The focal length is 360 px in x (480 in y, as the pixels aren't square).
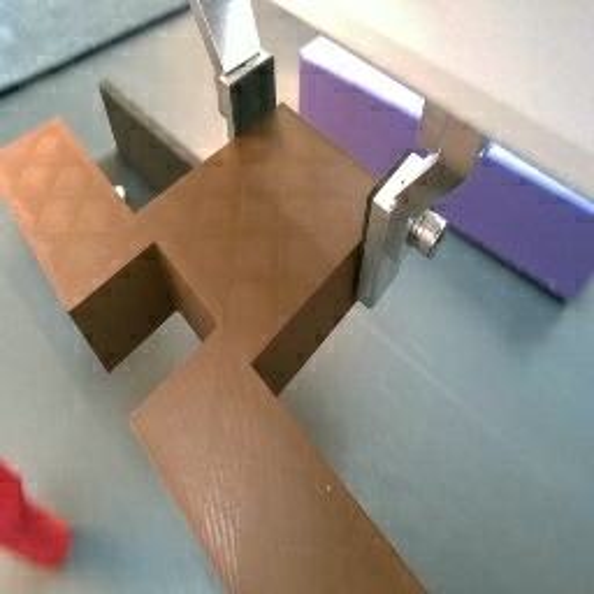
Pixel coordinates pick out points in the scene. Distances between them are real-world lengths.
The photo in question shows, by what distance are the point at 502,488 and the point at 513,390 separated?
0.05m

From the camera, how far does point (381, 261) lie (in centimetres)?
12.0

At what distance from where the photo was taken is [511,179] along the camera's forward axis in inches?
8.74

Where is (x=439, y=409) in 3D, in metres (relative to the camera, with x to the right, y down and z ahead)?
(0.083, 0.047, 0.201)

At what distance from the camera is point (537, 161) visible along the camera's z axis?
2.39 inches

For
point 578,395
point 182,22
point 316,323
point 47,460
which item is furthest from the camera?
point 182,22

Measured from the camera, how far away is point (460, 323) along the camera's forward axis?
0.753ft

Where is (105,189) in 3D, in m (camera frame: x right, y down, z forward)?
(-0.069, -0.030, 0.135)

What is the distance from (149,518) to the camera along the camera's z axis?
6.77 inches

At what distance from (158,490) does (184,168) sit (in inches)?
5.62

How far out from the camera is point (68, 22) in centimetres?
37.5

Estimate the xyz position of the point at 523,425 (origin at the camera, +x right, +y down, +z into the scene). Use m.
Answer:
(0.128, 0.053, 0.197)

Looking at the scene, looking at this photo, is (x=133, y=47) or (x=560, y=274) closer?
(x=560, y=274)

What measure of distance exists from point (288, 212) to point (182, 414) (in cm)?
6.4

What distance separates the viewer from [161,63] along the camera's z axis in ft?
1.26

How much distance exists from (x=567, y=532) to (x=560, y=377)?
0.227 feet

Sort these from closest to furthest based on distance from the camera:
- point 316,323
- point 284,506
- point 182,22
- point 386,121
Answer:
point 284,506
point 316,323
point 386,121
point 182,22

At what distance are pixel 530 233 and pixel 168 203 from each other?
0.723 ft

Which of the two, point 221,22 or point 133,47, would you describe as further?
point 133,47

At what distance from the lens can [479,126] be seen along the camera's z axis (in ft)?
0.21

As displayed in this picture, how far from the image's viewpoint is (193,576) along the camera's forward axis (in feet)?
0.53

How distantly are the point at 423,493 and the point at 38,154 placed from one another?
8.12 inches

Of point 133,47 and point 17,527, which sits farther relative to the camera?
point 133,47
